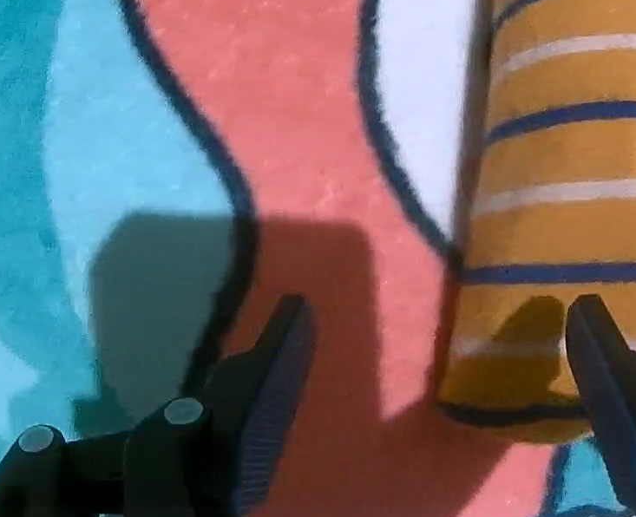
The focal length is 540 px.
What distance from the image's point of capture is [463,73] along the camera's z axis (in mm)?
182

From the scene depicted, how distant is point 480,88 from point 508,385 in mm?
108

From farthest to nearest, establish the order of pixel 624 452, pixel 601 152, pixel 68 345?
pixel 68 345
pixel 601 152
pixel 624 452

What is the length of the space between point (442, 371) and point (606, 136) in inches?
3.70

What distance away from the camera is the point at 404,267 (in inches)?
6.97

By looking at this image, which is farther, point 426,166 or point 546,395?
point 426,166

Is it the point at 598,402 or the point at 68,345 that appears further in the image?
the point at 68,345

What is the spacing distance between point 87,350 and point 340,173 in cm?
10.8

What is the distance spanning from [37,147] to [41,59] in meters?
0.034

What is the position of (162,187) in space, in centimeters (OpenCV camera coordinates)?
(-5.3, -2.2, 17.5)

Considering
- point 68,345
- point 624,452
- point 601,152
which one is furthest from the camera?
point 68,345

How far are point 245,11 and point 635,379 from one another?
17.1 cm

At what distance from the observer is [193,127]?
17.7 cm

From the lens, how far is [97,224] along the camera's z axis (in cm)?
17.4

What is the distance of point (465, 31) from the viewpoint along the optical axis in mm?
183

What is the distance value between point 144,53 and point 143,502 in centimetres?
15.9

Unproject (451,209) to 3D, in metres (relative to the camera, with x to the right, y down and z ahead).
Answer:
(0.046, -0.017, 0.178)

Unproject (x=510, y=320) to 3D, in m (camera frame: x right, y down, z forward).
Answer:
(0.053, 0.018, 0.141)

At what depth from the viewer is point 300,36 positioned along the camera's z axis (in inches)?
7.08

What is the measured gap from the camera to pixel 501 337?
0.469ft

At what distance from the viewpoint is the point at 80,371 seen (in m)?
0.172

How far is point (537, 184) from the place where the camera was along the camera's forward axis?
13.7 centimetres

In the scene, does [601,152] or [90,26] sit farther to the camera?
[90,26]
